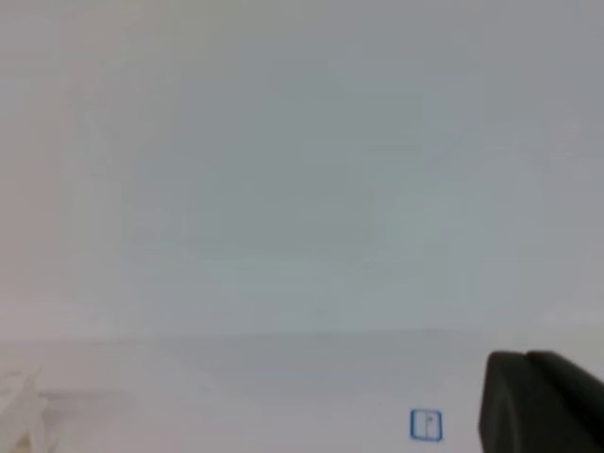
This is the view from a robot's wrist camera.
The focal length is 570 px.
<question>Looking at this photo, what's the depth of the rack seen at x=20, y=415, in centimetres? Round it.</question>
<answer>about 42 centimetres</answer>
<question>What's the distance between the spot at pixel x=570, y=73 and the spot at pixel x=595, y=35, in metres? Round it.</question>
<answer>about 0.04 metres</answer>
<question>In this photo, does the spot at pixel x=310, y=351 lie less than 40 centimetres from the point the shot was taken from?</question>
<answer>no</answer>
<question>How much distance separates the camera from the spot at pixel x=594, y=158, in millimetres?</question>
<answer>about 554 millimetres</answer>
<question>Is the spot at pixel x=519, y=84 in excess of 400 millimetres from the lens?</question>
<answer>yes</answer>
